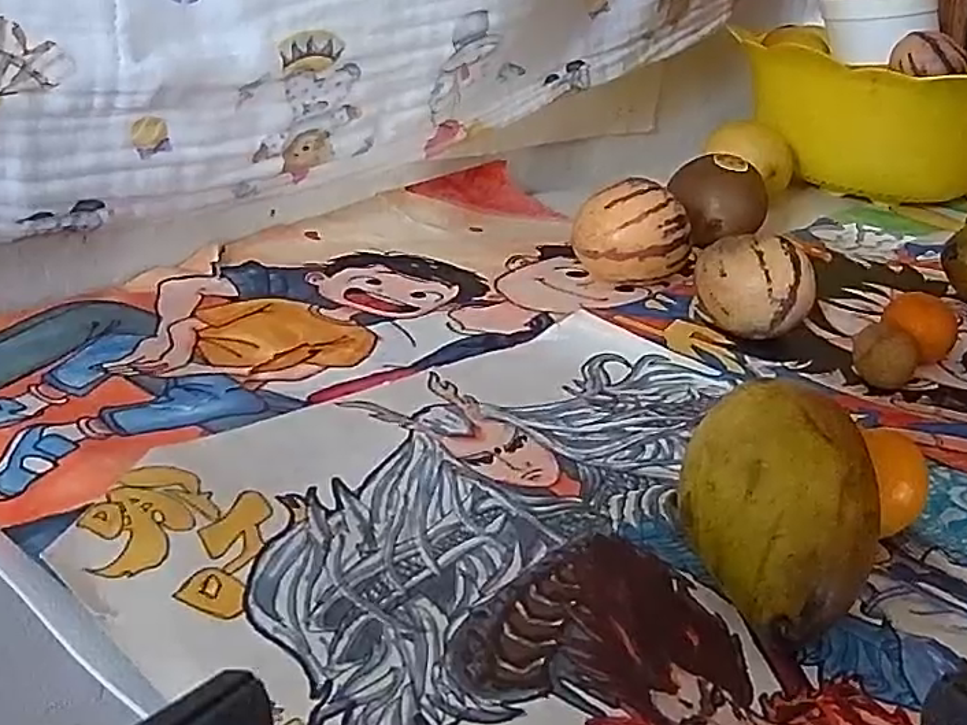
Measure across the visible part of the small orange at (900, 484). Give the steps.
Actual span: about 2.8 cm
Opposite edges: (892, 430), (907, 526)
Apparent span = sqrt((907 - 892)^2 + (526 - 430)^2) = 97 px
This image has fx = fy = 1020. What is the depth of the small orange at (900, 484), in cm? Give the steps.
Depth = focal length * actual span / apparent span = 1020 * 2.8 / 97 = 29.4 cm
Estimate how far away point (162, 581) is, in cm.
21.8
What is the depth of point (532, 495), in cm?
29.2
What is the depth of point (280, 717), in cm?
19.0
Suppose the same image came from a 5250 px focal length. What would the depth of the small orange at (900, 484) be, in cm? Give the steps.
Depth = focal length * actual span / apparent span = 5250 * 2.8 / 97 = 151.5 cm
